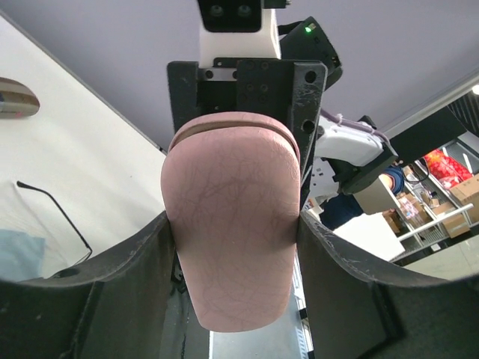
The camera is separated from the pink case by 11.9 centimeters.
In reality, the pink case is 5.8 centimeters wide.
The depth of the light blue cloth is 35.8 centimeters.
